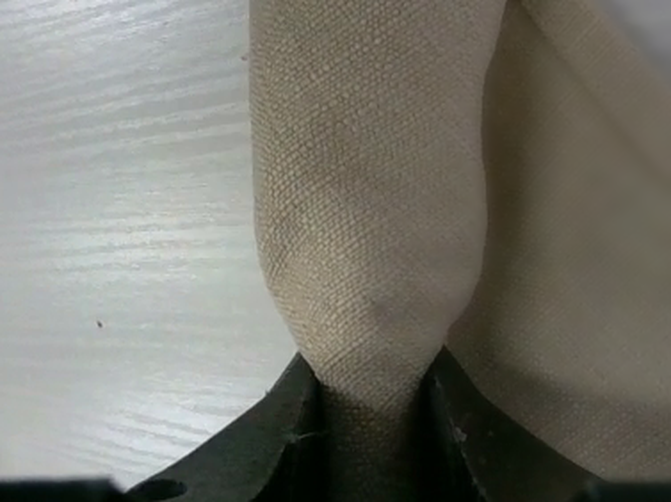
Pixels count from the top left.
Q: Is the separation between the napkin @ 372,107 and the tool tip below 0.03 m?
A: no
